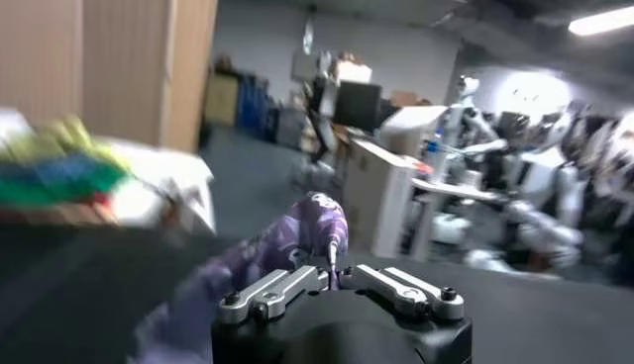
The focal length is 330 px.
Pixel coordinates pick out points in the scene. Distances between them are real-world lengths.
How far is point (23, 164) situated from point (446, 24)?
7195 millimetres

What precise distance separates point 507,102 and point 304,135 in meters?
4.234

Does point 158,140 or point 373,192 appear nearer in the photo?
point 373,192

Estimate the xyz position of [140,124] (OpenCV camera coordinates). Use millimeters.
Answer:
(-1090, -361, 1987)

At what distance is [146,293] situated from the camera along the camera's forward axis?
45.1cm

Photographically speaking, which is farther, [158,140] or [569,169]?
[158,140]

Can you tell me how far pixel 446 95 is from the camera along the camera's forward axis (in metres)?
6.707

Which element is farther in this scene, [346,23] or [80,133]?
[346,23]

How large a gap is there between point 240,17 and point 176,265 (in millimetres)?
7110

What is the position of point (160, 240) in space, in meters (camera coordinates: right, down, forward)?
(-0.285, 0.106, 0.590)

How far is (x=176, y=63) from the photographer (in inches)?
77.55

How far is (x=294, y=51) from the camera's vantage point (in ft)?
22.004

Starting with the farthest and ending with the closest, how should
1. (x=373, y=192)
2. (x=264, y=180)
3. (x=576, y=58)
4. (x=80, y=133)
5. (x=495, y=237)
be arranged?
(x=576, y=58), (x=264, y=180), (x=495, y=237), (x=373, y=192), (x=80, y=133)

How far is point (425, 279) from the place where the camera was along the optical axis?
0.638m

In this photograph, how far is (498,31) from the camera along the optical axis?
6159 millimetres

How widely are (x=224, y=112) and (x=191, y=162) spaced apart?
650.6 centimetres

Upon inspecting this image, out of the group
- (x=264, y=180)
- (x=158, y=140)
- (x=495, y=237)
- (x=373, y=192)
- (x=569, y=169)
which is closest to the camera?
(x=373, y=192)

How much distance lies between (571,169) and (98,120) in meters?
2.736

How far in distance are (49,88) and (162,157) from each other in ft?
4.333

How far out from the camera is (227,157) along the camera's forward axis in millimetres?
4593

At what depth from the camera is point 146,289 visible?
0.460 m

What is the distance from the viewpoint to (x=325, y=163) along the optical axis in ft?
13.555

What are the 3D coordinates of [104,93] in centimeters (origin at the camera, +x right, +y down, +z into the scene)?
(-127.7, -53.6, 193.2)
